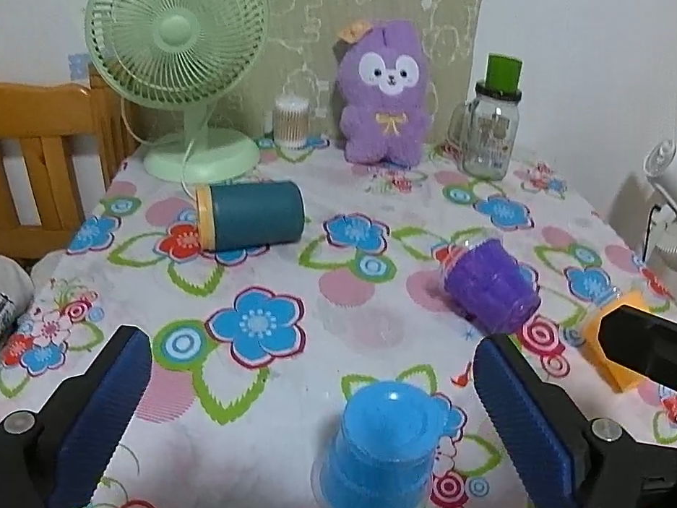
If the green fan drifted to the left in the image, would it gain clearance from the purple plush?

Yes.

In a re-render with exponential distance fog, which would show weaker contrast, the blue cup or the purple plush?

The purple plush.

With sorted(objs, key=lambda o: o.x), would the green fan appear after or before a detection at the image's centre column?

Before.

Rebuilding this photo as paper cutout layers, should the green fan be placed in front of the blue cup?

No.

